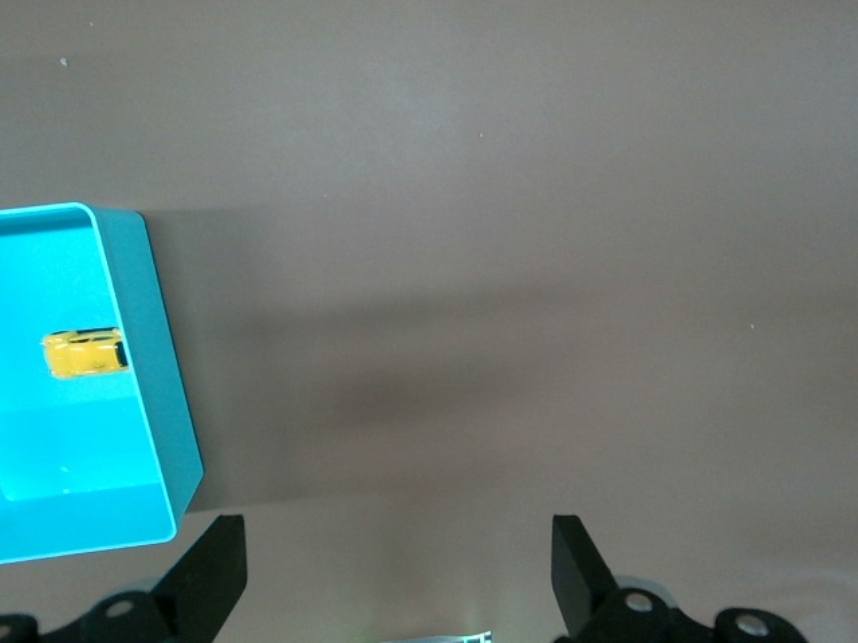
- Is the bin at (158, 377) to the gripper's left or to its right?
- Hmm, left.
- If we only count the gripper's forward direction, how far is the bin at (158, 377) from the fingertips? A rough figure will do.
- 13 inches from the fingertips.
